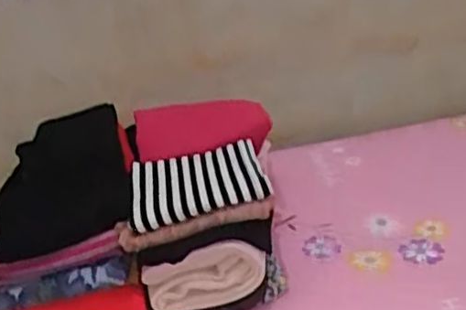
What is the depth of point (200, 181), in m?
0.976
